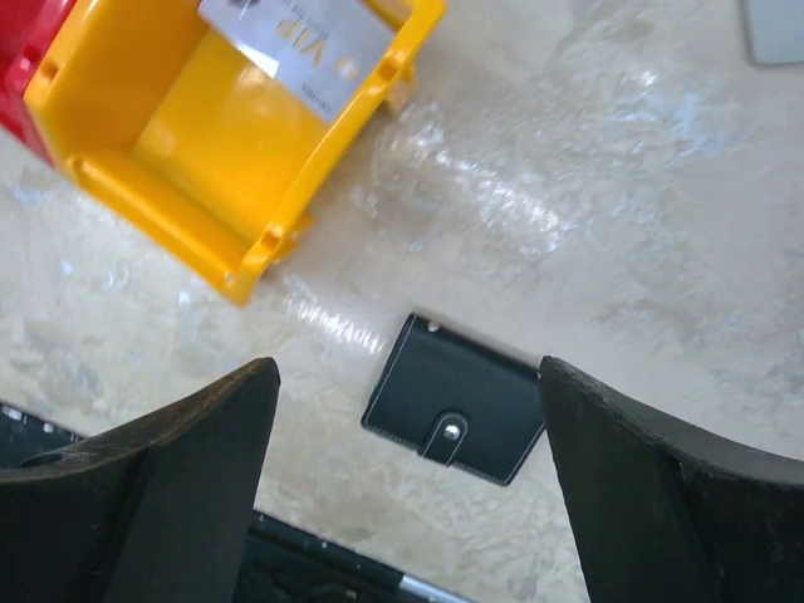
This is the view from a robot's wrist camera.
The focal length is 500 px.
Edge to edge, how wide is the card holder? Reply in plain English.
The estimated width of the card holder is 4 in.
